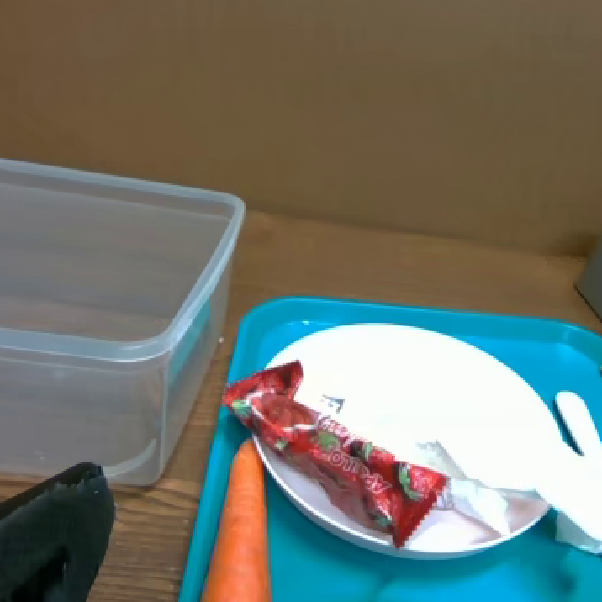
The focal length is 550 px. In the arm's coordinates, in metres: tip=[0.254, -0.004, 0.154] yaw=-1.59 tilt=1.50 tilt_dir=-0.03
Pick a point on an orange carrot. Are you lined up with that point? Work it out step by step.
Orange carrot: at (239, 577)
Spot straight below the gripper: below the image
Gap right in the image ≈ -0.030 m
Gap up in the image ≈ 0.067 m
Image right, in the arm's axes = (cos(yaw), sin(yaw)) = (cos(-1.59), sin(-1.59)) = (-0.019, -1.000)
Image up, in the arm's axes = (-sin(yaw), cos(yaw)) = (1.000, -0.019)
Move = gap right × image right + gap up × image up = -0.030 × (-0.019, -1.000) + 0.067 × (1.000, -0.019) = (0.068, 0.029) m
Goal = tip + move = (0.254, -0.004) + (0.068, 0.029) = (0.322, 0.025) m
Distance to move = √(0.068² + 0.029²) = 0.074 m
Lined up (within 0.02 m)? 0.074 ≥ 0.02, so no
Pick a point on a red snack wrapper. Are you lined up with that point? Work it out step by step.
Red snack wrapper: at (380, 490)
Spot straight below the gripper: below the image
Gap right in the image ≈ 0.025 m
Gap up in the image ≈ 0.105 m
Image right, in the arm's axes = (cos(yaw), sin(yaw)) = (cos(-1.59), sin(-1.59)) = (-0.019, -1.000)
Image up, in the arm's axes = (-sin(yaw), cos(yaw)) = (1.000, -0.019)
Move = gap right × image right + gap up × image up = 0.025 × (-0.019, -1.000) + 0.105 × (1.000, -0.019) = (0.105, -0.027) m
Goal = tip + move = (0.254, -0.004) + (0.105, -0.027) = (0.359, -0.031) m
Distance to move = √(0.105² + (-0.027)²) = 0.108 m
Lined up (within 0.02 m)? 0.108 ≥ 0.02, so no
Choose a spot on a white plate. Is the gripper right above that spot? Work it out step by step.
White plate: at (399, 369)
Spot straight below the gripper: below the image
Gap right in the image ≈ 0.043 m
Gap up in the image ≈ 0.237 m
Image right, in the arm's axes = (cos(yaw), sin(yaw)) = (cos(-1.59), sin(-1.59)) = (-0.019, -1.000)
Image up, in the arm's axes = (-sin(yaw), cos(yaw)) = (1.000, -0.019)
Move = gap right × image right + gap up × image up = 0.043 × (-0.019, -1.000) + 0.237 × (1.000, -0.019) = (0.236, -0.048) m
Goal = tip + move = (0.254, -0.004) + (0.236, -0.048) = (0.490, -0.052) m
Distance to move = √(0.236² + (-0.048)²) = 0.241 m
Lined up (within 0.02 m)? 0.241 ≥ 0.02, so no
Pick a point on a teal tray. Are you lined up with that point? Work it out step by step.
Teal tray: at (533, 569)
Spot straight below the gripper: below the image
Gap right in the image ≈ 0.111 m
Gap up in the image ≈ 0.104 m
Image right, in the arm's axes = (cos(yaw), sin(yaw)) = (cos(-1.59), sin(-1.59)) = (-0.019, -1.000)
Image up, in the arm's axes = (-sin(yaw), cos(yaw)) = (1.000, -0.019)
Move = gap right × image right + gap up × image up = 0.111 × (-0.019, -1.000) + 0.104 × (1.000, -0.019) = (0.102, -0.113) m
Goal = tip + move = (0.254, -0.004) + (0.102, -0.113) = (0.356, -0.117) m
Distance to move = √(0.102² + (-0.113)²) = 0.152 m
Lined up (within 0.02 m)? 0.152 ≥ 0.02, so no
